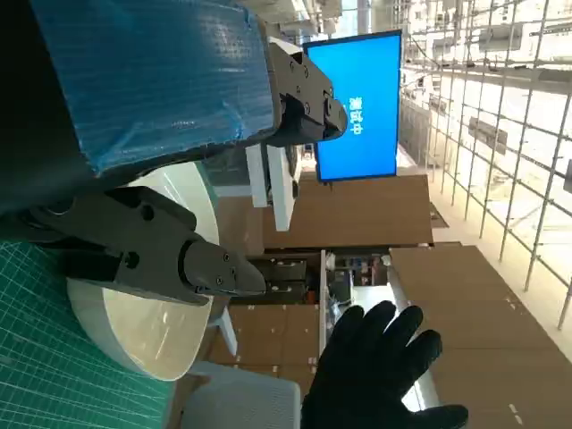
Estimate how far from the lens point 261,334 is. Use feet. 8.2 feet, roughly.
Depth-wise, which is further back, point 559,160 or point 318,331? Point 559,160 sits farther back.
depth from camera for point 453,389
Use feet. 7.0 feet or so.
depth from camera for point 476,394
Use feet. Around 6.8 feet.
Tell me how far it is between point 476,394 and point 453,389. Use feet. Approximately 0.4 feet.
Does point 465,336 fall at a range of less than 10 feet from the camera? yes
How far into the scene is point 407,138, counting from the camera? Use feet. Close to 16.6 feet.
